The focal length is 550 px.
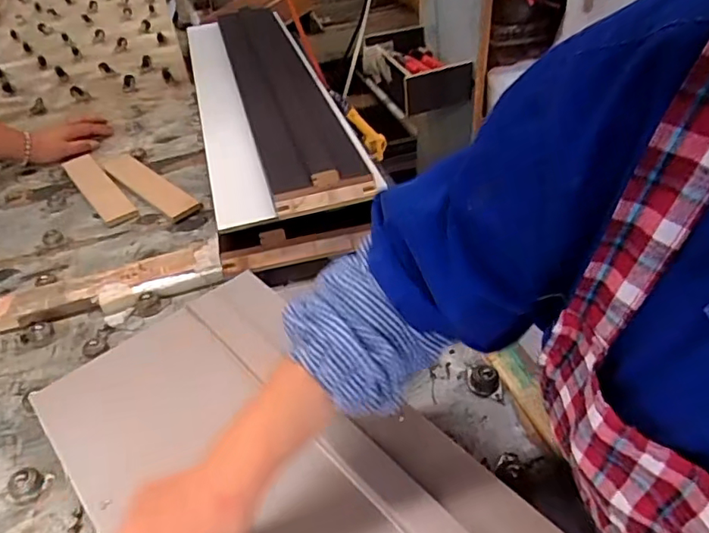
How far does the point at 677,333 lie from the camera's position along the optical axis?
0.239 m

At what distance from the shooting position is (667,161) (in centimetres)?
22.1

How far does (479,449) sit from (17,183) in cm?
87.1

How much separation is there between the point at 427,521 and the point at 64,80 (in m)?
1.303

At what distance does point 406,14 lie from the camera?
8.066ft

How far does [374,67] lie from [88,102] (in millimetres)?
624

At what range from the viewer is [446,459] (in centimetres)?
44.3

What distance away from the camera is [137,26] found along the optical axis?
61.71 inches

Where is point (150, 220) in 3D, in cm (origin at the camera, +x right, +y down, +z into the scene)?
(-30.3, -6.8, 81.0)

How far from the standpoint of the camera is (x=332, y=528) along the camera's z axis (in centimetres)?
41.3

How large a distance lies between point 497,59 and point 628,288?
2.861ft

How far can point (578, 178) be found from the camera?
252 millimetres

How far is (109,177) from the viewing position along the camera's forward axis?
2.959ft

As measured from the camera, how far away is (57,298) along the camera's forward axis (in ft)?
2.182

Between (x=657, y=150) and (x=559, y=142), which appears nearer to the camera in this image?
(x=657, y=150)

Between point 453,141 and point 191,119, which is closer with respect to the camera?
point 191,119

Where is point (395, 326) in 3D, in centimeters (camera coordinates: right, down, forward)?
(2.8, 4.2, 38.3)

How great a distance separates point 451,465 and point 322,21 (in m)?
2.205

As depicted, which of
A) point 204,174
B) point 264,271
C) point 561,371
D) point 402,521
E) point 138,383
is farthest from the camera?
point 204,174

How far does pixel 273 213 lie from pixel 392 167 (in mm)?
872

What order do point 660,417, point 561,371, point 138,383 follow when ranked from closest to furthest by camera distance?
point 660,417, point 561,371, point 138,383

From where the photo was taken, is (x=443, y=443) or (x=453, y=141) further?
(x=453, y=141)

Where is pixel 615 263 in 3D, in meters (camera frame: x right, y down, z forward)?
(0.121, -0.001, 0.259)
